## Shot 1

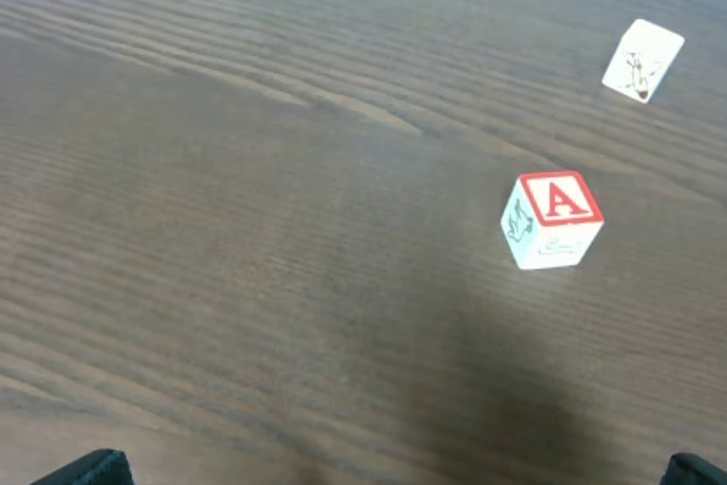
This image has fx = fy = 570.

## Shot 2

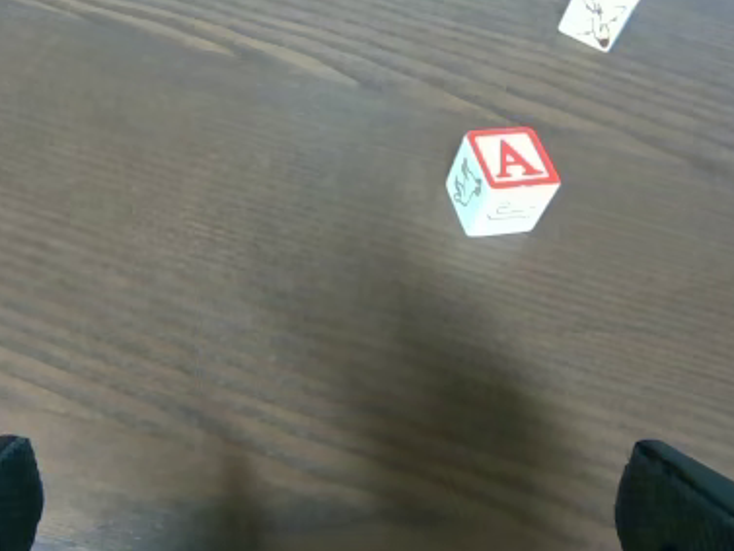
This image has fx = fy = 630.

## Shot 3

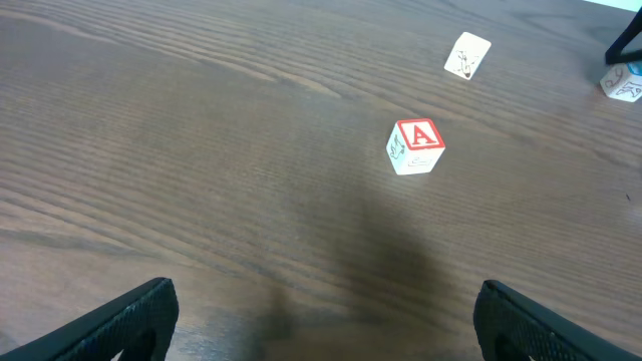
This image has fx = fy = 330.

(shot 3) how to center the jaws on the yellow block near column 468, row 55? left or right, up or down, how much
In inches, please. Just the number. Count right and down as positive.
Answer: 5.7, -1.7
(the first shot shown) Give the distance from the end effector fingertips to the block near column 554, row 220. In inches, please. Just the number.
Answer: 6.4
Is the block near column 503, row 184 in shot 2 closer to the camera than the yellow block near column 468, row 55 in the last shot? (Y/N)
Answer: Y
